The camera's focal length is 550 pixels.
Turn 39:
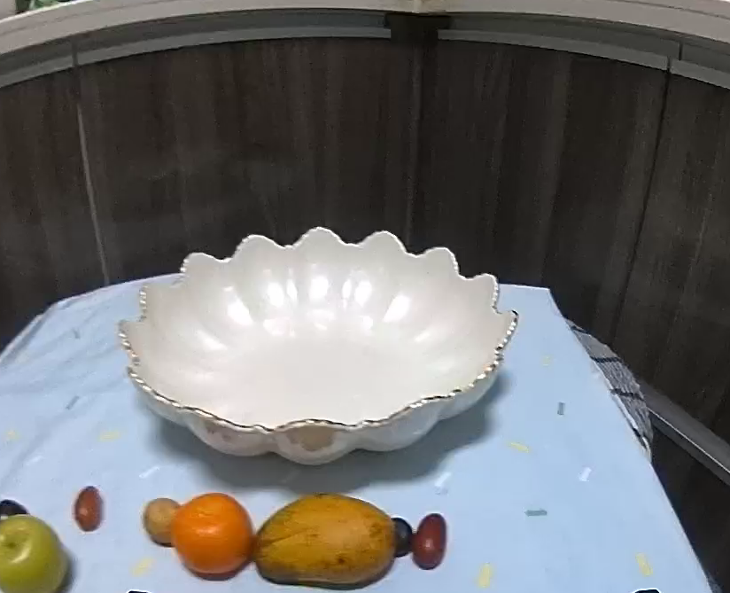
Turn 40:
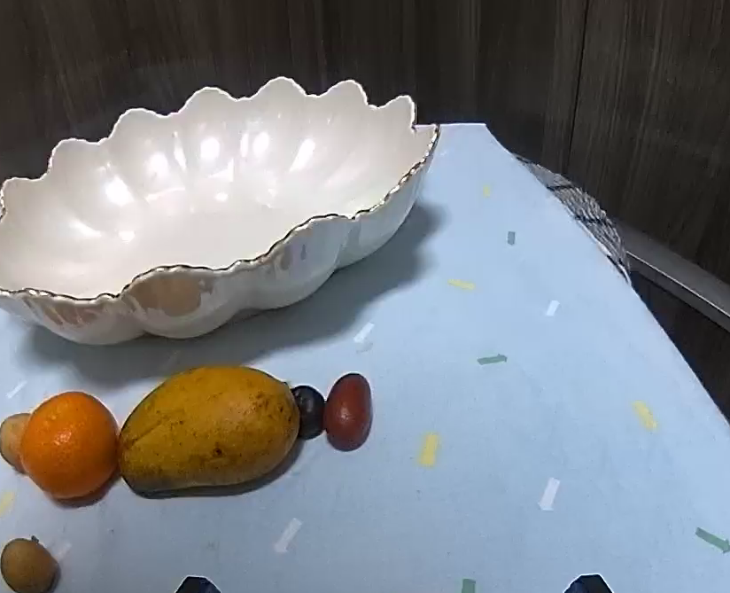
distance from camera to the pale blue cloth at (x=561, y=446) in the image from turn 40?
200 millimeters
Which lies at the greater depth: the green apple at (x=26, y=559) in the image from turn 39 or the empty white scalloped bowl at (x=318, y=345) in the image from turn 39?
The empty white scalloped bowl
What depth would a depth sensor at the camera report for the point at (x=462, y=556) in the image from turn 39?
272 millimeters
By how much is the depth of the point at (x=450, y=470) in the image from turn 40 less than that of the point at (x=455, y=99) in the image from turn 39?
491 millimeters
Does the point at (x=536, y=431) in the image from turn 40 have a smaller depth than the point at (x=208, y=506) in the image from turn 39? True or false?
True
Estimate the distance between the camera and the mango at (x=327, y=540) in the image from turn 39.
250 millimeters
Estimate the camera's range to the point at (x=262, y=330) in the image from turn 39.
484 millimeters
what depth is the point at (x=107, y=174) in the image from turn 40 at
389 millimeters
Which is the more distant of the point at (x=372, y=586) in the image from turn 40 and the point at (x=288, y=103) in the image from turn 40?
The point at (x=288, y=103) in the image from turn 40
